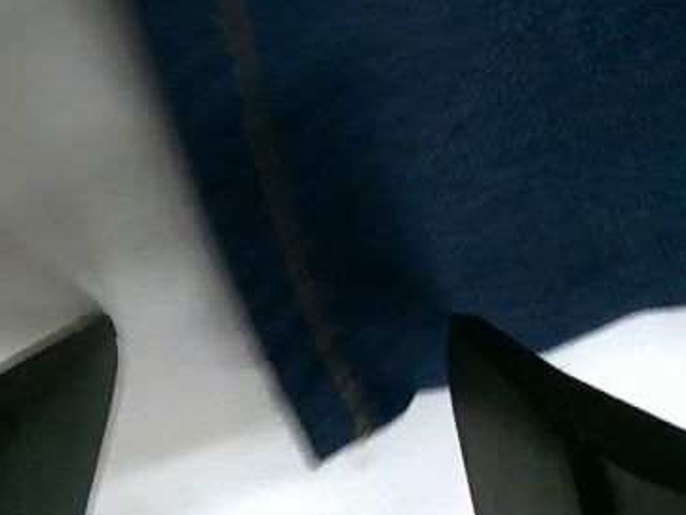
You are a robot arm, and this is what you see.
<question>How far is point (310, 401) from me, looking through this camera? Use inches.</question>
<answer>around 7.0 inches</answer>
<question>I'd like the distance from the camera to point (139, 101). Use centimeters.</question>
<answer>around 11.1 centimeters</answer>
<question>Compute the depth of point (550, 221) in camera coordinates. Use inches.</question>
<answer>around 5.9 inches</answer>
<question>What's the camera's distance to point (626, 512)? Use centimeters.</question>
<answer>around 6.6 centimeters</answer>
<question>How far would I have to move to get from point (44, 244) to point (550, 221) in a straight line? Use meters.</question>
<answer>around 0.096 meters</answer>
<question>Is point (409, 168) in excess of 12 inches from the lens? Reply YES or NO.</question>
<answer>NO</answer>
